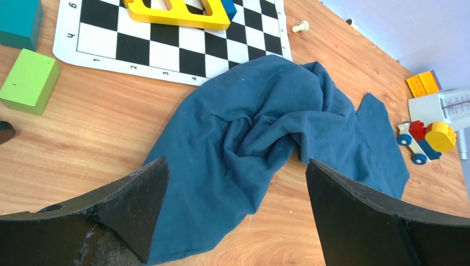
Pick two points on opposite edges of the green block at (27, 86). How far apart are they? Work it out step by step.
Actual size ≈ 5.3 cm
Opposite edges: (18, 109), (41, 54)
Apparent size = √((41 − 18)² + (109 − 54)²) = 60 px
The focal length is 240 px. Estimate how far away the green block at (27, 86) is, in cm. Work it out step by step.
Distance from the camera = focal length × actual size ÷ apparent size = 240 × 5.3 ÷ 60 = 21.2 cm
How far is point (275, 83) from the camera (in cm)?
33.2
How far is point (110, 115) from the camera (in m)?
0.253
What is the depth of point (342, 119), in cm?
33.3
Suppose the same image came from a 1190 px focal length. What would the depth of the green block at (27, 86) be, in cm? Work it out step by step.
Distance from the camera = focal length × actual size ÷ apparent size = 1190 × 5.3 ÷ 60 = 105.1 cm
